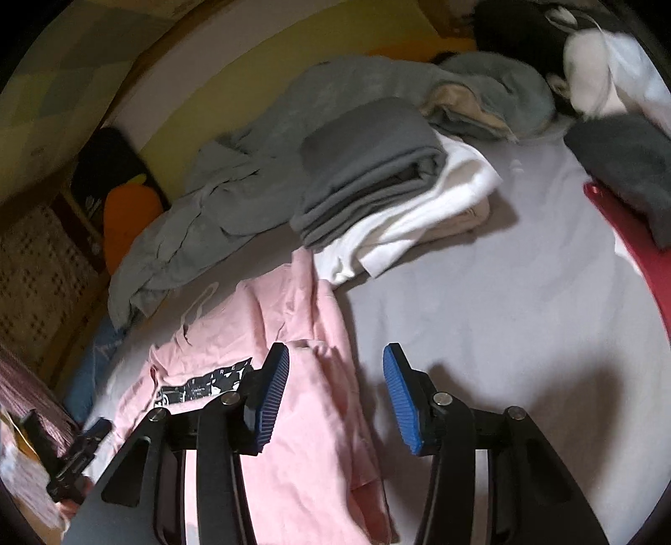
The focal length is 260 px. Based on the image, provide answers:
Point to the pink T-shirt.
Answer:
(302, 419)

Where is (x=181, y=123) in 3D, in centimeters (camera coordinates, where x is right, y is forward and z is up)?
(-65.3, 79.7, 67.7)

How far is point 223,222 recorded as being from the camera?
0.564 metres

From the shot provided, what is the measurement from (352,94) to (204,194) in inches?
18.72

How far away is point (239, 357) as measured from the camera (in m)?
0.270

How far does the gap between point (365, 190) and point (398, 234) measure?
4.6 cm

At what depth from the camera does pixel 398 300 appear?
20.7 centimetres

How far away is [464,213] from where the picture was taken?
20.2 centimetres

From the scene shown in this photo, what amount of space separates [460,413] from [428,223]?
15.7 centimetres

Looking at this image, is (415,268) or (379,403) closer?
(379,403)

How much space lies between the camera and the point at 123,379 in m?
0.446

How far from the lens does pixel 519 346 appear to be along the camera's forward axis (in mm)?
124

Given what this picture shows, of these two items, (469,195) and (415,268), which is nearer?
(469,195)

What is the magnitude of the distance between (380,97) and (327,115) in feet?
0.542

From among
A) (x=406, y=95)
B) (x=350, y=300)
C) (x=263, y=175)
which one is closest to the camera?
(x=350, y=300)

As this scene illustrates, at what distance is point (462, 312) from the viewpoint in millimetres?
165

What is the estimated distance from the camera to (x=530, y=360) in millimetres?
114

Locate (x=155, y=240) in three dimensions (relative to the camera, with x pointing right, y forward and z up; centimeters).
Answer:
(-60.0, 70.6, 14.1)
